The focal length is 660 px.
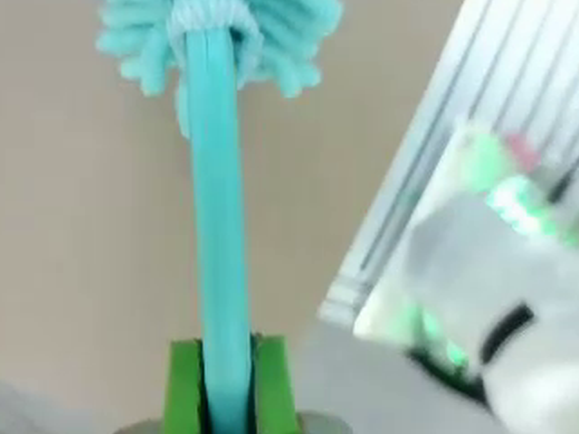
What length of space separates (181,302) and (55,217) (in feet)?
0.375

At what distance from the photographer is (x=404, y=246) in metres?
0.641

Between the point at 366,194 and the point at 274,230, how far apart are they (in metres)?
0.071

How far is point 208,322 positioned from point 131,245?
348 millimetres

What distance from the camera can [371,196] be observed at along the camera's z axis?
46.8 centimetres

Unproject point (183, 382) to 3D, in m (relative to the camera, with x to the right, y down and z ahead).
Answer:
(-0.021, 0.033, 0.129)

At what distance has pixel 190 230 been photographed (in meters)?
0.464

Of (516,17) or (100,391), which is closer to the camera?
(100,391)

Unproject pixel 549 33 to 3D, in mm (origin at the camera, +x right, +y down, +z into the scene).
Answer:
(250, -168, 575)

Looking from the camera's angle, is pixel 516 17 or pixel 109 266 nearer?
pixel 109 266

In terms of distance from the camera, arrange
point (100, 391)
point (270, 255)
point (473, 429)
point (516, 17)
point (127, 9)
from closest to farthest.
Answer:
point (127, 9)
point (270, 255)
point (100, 391)
point (516, 17)
point (473, 429)

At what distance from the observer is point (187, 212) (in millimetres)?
458

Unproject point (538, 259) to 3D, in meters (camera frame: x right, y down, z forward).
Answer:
(0.211, 0.037, 0.530)

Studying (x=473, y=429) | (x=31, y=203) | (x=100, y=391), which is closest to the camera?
(x=31, y=203)

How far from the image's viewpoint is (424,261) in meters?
0.615

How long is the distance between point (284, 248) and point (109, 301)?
138mm

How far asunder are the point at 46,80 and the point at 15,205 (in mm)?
96

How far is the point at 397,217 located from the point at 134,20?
521mm

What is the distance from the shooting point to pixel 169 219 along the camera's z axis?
1.503 ft

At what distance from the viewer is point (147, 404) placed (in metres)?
0.527

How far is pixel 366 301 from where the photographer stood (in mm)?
663

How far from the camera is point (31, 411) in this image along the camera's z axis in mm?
1592

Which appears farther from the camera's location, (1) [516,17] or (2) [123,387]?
(1) [516,17]
